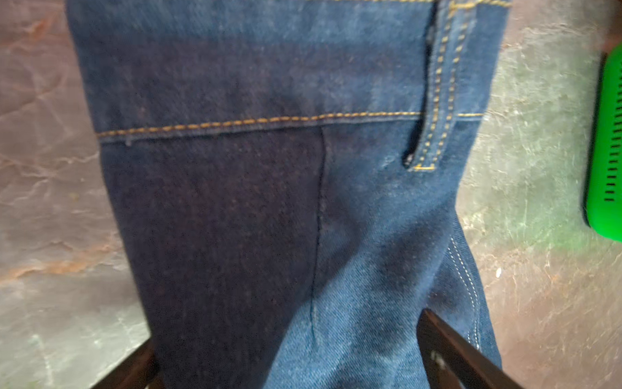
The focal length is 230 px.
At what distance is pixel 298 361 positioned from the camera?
123mm

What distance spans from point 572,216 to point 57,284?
42.1cm

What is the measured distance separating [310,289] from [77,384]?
0.358 ft

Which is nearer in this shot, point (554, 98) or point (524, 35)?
point (524, 35)

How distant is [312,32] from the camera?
3.49 inches

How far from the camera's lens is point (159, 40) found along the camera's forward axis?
0.088 metres

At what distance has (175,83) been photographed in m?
0.091

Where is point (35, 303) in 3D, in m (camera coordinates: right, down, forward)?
(-0.113, 0.042, 0.090)

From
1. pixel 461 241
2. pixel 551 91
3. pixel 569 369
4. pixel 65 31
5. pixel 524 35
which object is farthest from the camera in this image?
pixel 569 369

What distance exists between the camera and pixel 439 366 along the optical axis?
0.084m

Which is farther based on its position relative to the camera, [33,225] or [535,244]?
[535,244]

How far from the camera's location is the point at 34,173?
8.8cm

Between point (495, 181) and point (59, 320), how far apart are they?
29.2 centimetres

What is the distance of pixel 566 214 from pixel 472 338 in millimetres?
177

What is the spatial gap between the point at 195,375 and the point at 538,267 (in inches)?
12.17

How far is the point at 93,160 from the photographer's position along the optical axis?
0.312 feet

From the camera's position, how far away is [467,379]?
69 millimetres

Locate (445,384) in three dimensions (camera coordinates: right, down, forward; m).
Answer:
(0.047, 0.062, 0.082)

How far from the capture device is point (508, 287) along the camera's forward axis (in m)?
0.218

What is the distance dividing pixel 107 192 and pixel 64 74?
4.7cm

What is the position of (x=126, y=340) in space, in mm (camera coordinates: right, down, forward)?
(-85, 63, 103)

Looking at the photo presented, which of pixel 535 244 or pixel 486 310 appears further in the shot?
pixel 535 244

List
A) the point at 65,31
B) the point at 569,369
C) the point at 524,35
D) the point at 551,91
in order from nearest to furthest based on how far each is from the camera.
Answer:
the point at 65,31 → the point at 524,35 → the point at 551,91 → the point at 569,369
